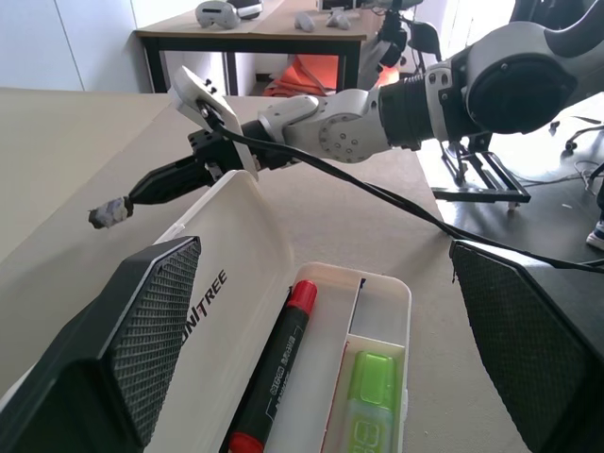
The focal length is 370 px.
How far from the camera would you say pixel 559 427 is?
0.062m

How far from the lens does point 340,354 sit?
239 millimetres

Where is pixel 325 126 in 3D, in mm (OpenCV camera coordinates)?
(21, -89, 330)

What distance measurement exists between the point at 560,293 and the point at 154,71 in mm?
1417

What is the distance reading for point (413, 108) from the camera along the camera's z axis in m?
0.302

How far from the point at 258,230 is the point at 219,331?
0.079 meters

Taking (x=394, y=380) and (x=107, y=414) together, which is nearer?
(x=107, y=414)

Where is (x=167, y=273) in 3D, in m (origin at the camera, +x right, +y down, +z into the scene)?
(-0.029, 0.010, 0.081)

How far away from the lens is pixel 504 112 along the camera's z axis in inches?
10.08

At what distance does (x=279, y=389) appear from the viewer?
20.6cm

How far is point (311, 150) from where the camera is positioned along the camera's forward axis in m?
0.351

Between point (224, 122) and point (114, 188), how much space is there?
7.56 inches

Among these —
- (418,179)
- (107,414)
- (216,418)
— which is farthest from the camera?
(418,179)

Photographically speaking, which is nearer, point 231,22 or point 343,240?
point 343,240

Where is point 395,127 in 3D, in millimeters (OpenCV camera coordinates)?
(80, -84, 314)

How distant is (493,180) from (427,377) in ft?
4.554

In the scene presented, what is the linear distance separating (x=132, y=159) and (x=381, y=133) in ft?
1.071

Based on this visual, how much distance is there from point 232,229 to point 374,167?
256 mm

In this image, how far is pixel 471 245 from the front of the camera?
9.3cm

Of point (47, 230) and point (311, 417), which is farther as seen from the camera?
point (47, 230)

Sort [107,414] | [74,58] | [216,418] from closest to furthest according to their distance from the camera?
1. [107,414]
2. [216,418]
3. [74,58]

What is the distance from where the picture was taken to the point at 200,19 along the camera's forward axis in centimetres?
120.0

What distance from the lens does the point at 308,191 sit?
399 millimetres
